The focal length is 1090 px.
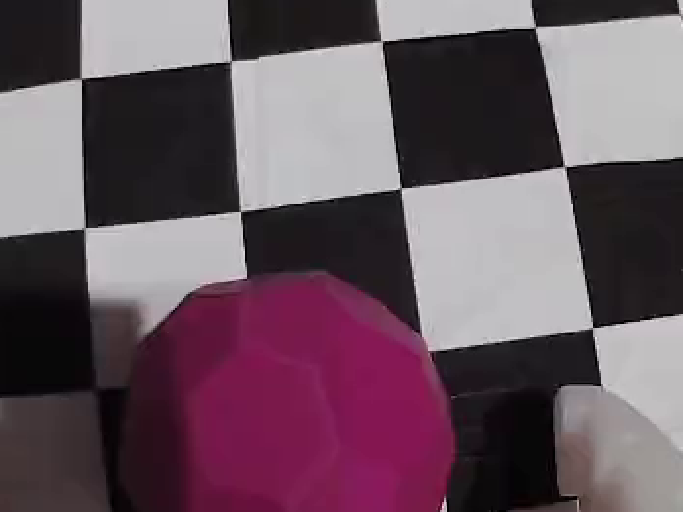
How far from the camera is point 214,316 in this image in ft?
0.321

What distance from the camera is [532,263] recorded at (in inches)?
4.98

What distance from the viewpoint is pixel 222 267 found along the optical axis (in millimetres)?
128

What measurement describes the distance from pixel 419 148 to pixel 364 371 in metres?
0.043

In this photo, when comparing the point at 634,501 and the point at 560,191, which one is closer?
the point at 634,501

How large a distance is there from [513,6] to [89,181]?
2.30 inches

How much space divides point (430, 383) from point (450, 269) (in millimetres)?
27

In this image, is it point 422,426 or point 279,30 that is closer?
point 422,426

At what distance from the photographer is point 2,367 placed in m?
0.125

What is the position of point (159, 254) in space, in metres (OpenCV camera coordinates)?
(-0.022, 0.000, 0.128)

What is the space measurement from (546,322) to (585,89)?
3.0 centimetres

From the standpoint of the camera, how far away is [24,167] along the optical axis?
0.132 m

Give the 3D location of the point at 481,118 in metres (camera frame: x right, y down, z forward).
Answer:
(0.017, -0.017, 0.131)

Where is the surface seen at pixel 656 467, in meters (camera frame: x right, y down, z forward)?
(0.028, 0.019, 0.091)

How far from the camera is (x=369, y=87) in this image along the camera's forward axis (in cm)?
13.3

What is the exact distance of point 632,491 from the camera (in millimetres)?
91

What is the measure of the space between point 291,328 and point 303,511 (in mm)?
16

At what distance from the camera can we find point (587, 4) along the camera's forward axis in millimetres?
135

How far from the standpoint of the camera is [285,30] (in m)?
0.135

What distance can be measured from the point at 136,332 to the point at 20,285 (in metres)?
0.017
